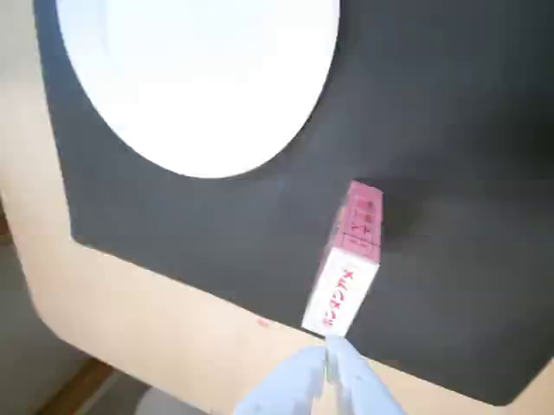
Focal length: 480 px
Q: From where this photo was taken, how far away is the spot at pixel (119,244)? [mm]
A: It's roughly 337 millimetres from the lens.
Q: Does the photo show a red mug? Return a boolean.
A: False
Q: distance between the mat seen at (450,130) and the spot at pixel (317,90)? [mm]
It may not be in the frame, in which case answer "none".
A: Around 67 millimetres.
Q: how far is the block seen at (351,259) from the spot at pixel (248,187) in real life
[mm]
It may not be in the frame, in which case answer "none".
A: Best guess: 155 millimetres.
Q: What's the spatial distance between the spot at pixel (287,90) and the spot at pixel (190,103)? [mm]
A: Close to 60 millimetres.
